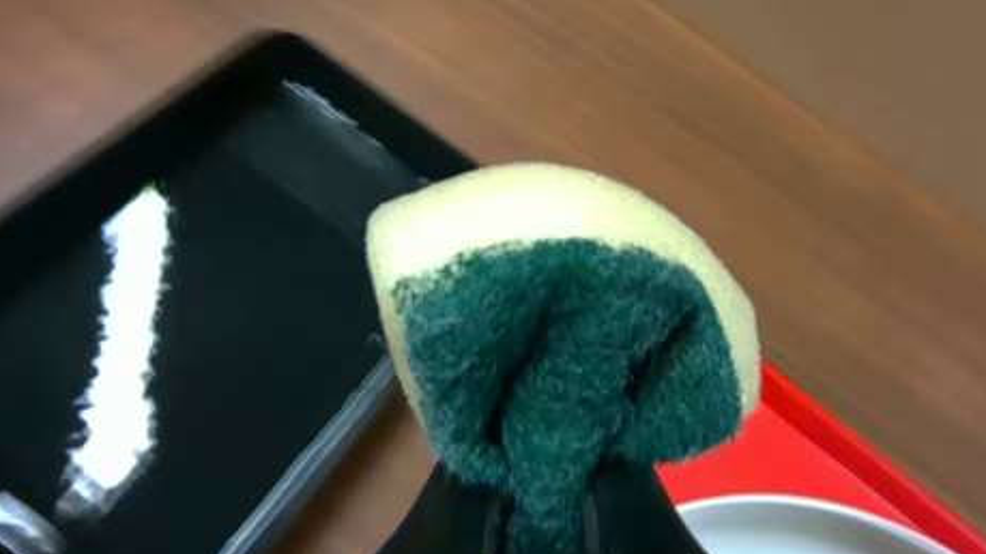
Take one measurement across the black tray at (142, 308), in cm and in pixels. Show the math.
Actual span ≈ 19.2 cm
Edges: (30, 198), (345, 451)
Span in the image = √((345 - 30)² + (451 - 198)²) = 404 px
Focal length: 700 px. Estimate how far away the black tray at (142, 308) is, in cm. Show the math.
Distance = focal length · actual span / span in the image = 700 · 19.2 / 404 = 33.3 cm
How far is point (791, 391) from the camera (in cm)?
41.8
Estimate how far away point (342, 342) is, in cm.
36.4
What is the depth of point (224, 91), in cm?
39.8
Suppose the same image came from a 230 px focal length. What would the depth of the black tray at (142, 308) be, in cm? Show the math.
Distance = focal length · actual span / span in the image = 230 · 19.2 / 404 = 10.9 cm
